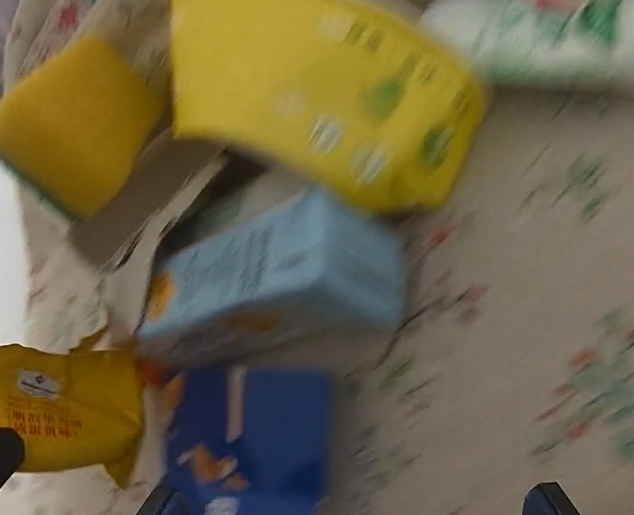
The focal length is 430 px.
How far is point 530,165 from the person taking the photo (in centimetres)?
16.4

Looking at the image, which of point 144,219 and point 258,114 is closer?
point 258,114

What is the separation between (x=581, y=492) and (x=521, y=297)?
68 mm

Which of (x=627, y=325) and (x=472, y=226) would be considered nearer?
(x=627, y=325)

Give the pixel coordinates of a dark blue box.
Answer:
[253, 457]

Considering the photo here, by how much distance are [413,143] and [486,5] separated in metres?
0.076

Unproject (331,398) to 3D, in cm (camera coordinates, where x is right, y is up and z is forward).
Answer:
(0.6, -5.5, 18.3)

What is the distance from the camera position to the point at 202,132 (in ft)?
0.494

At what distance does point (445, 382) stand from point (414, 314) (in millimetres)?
28

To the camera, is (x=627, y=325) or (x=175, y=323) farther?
(x=175, y=323)

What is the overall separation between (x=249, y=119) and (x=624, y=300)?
0.129 metres

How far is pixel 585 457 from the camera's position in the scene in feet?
0.398

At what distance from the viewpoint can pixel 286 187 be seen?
0.159 metres

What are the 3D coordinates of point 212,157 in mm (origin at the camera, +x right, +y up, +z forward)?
(-39, 38, 177)

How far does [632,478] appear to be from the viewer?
110 millimetres

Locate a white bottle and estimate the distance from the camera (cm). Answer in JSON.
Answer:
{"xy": [572, 44], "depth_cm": 14.2}

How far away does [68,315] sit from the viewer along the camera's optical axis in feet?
1.154

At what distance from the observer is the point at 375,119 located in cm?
13.8

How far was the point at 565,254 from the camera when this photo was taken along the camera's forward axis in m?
0.146
